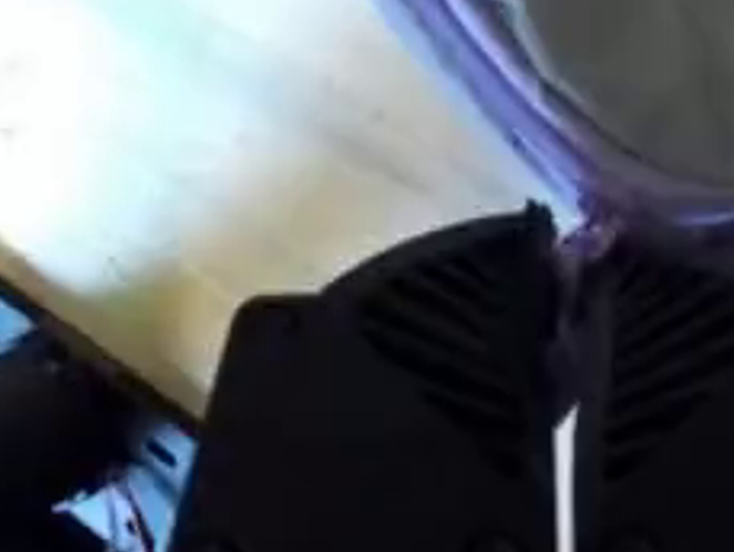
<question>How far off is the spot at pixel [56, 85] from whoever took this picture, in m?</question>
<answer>Around 0.473 m.</answer>
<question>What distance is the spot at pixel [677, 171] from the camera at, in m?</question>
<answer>Around 0.210 m.</answer>
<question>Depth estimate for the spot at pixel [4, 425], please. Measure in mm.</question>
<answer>Around 463 mm.</answer>
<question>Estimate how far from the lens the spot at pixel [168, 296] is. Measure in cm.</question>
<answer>Around 47.0 cm.</answer>
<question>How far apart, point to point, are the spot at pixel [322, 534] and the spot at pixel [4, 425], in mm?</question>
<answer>Around 367 mm.</answer>
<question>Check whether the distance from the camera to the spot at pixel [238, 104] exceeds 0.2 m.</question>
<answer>Yes.</answer>
